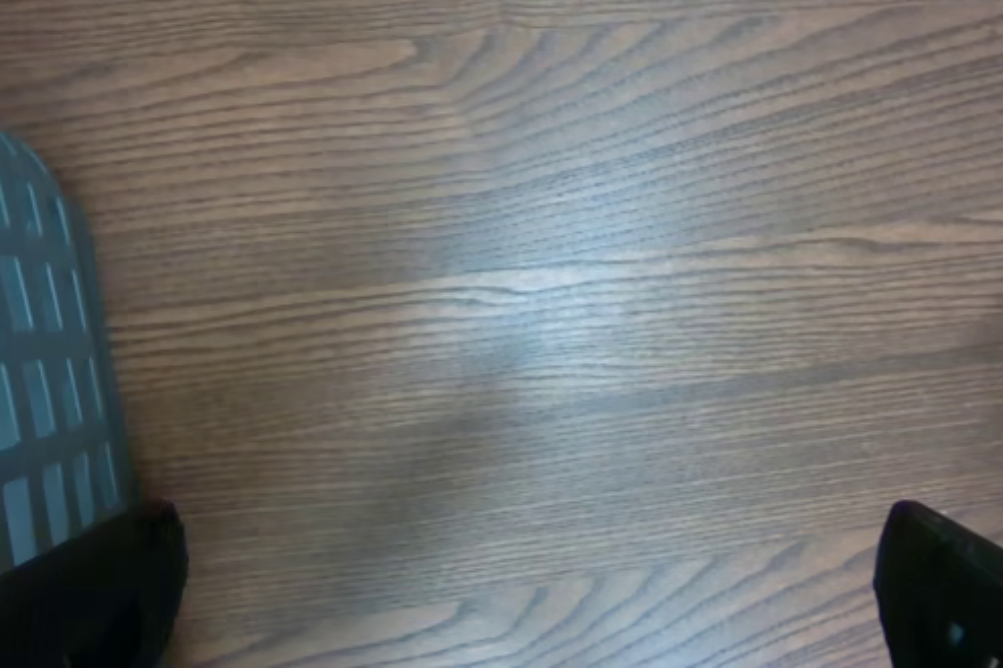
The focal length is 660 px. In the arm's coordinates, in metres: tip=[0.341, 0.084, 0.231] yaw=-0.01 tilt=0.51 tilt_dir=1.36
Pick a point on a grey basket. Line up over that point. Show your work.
Grey basket: pixel (1, 474)
Where the gripper would land: (465, 393)
Gap right in the picture ≈ -0.143 m
Gap up in the picture ≈ -0.013 m
Picture right, in the arm's axes = (cos(yaw), sin(yaw)) = (cos(-0.01), sin(-0.01)) = (1.000, -0.010)
Picture up, in the arm's axes = (-sin(yaw), cos(yaw)) = (0.010, 1.000)
Move = gap right × picture right + gap up × picture up = -0.143 × (1.000, -0.010) + (-0.013) × (0.010, 1.000) = (-0.143, -0.012) m
Goal = tip + move = (0.341, 0.084) + (-0.143, -0.012) = (0.198, 0.072) m
Distance to move = √((-0.143)² + (-0.012)²) = 0.144 m
Lined up before the move (within 0.02 m)? 0.144 ≥ 0.02, so no
